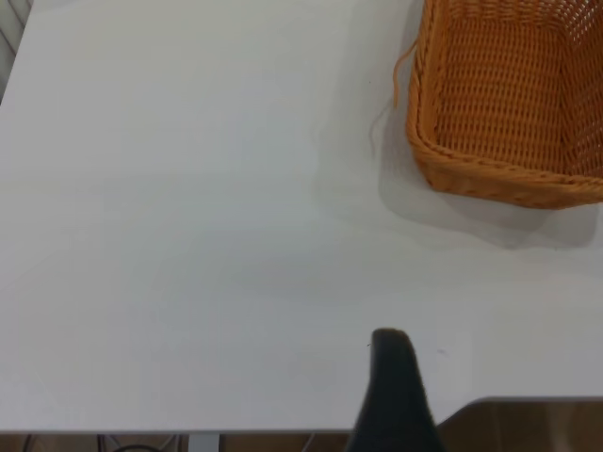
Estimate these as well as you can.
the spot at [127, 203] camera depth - 54.6 cm.
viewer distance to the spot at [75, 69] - 61.6 cm.
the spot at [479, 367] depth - 48.2 cm.
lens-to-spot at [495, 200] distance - 55.0 cm.
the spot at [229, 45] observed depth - 63.7 cm.
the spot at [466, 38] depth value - 63.3 cm.
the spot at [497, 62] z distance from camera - 61.8 cm.
